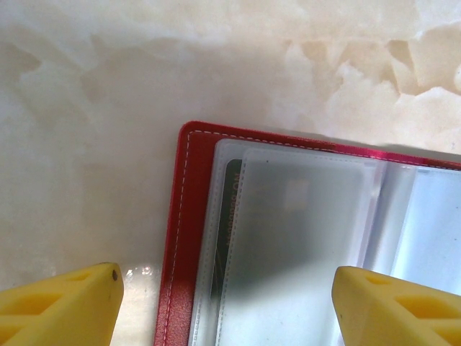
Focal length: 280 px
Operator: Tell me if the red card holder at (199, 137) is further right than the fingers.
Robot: No.
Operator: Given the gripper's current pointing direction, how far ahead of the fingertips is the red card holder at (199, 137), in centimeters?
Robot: Looks like 2.3 centimeters.
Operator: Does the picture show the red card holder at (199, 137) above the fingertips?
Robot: Yes.
